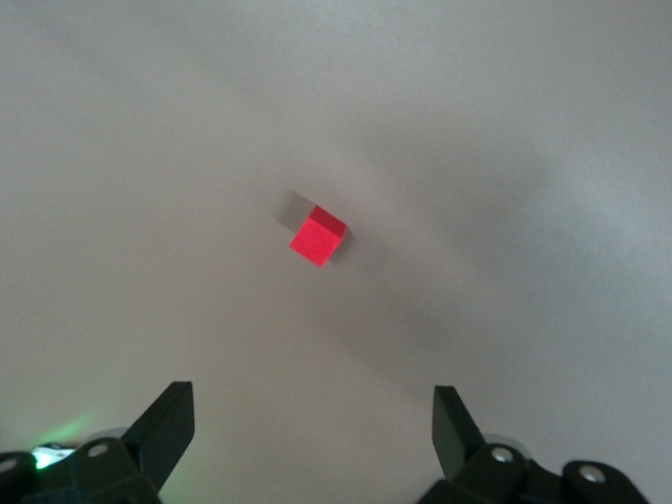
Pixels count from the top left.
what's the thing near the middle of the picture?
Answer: a red cube
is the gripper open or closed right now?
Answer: the gripper is open, with a wide gap between its fingers.
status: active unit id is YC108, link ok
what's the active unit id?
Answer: the active unit id is YC108.
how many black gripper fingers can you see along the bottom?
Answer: two
Between pixel (541, 350) and pixel (273, 466), how much farther out is the latter, in mm? Just the number.
Answer: 135
Is it more than 200 millimetres from the camera to pixel (109, 152)? Write 1 for yes and 0 for no.
Answer: 1
Which sits in front relative to the camera, the cube at (318, 237) or pixel (289, 275)?
Answer: cube at (318, 237)
